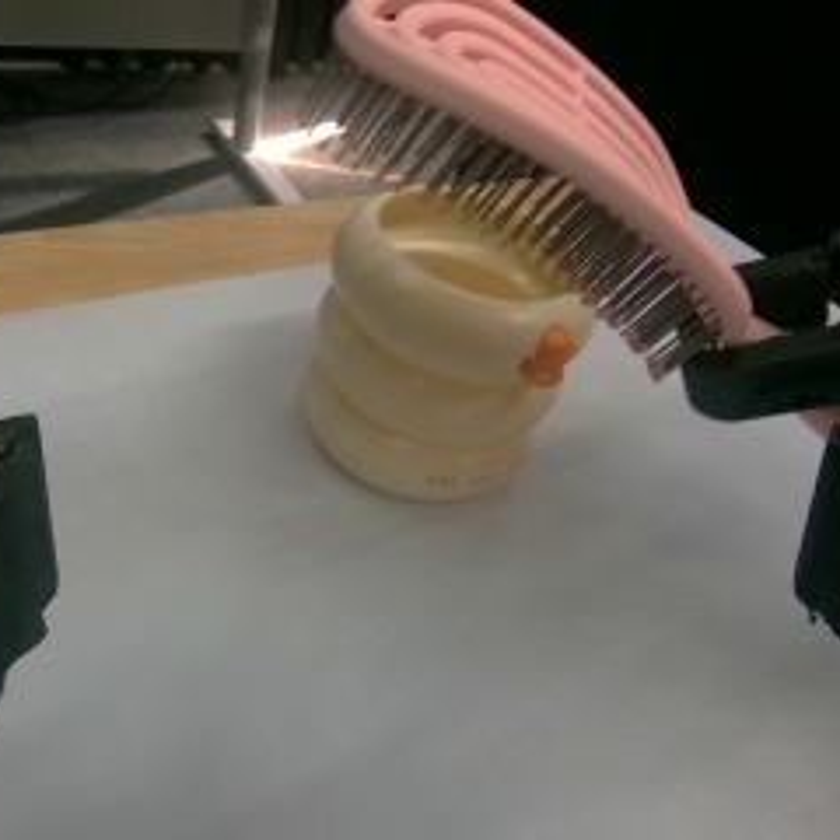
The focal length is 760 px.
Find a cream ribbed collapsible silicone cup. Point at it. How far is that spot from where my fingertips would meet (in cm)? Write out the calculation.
Where the fingertips would meet: at (418, 471), depth ≈ 11.4 cm
Cream ribbed collapsible silicone cup: at (428, 407), depth ≈ 27.6 cm
Forward = object depth − fingertip depth = 27.6 − 11.4 = 16.2 cm
Right of the fingertips ≈ 1.8 cm
Down from the fingertips ≈ -1.2 cm
Distance = √(forward² + right² + down²) = √(16.2² + 1.8² + (-1.2)²) = 16.3 cm
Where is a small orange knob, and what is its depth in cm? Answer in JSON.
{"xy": [540, 369], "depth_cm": 26.1}
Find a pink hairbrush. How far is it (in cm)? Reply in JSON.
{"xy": [481, 113], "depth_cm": 13.7}
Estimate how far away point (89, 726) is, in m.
0.222
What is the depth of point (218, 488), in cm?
29.8
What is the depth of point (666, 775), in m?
0.252
